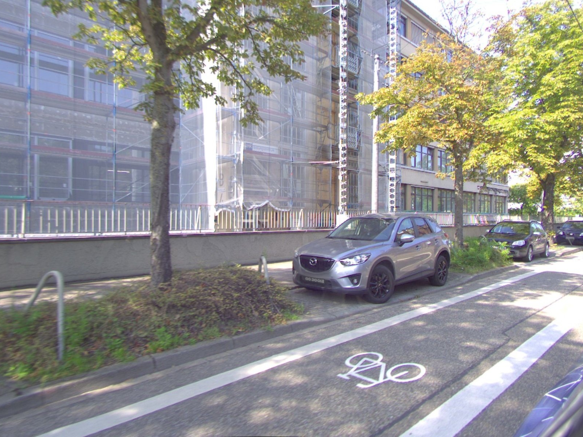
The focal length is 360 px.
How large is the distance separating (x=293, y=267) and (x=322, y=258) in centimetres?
108

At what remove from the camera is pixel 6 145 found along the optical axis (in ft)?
41.2

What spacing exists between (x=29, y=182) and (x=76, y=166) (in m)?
1.74

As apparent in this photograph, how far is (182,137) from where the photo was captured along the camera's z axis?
18893 millimetres

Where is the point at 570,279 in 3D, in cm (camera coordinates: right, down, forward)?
(675, 141, 931)

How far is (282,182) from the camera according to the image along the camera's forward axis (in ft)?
60.2

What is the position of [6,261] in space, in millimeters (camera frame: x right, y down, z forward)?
(-5494, 795, 6604)

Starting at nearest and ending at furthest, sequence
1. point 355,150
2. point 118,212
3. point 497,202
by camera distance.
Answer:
point 118,212
point 355,150
point 497,202

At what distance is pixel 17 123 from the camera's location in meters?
13.8

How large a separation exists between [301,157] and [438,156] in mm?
26274

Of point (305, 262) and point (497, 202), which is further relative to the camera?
point (497, 202)

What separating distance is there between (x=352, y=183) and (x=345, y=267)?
1817cm

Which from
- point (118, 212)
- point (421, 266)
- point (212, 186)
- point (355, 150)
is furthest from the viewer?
point (355, 150)

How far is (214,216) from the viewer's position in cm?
1782

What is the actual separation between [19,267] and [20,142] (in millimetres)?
8336

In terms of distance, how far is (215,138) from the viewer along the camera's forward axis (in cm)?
1768

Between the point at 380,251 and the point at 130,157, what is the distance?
42.2 feet

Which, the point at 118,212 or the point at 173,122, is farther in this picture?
the point at 118,212

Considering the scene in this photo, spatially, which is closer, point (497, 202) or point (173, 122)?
point (173, 122)

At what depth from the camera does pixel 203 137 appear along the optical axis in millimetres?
15345

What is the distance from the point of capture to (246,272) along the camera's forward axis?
911cm

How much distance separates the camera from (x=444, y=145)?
11.9 metres

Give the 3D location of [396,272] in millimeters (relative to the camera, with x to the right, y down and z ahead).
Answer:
(2014, 999, 7144)
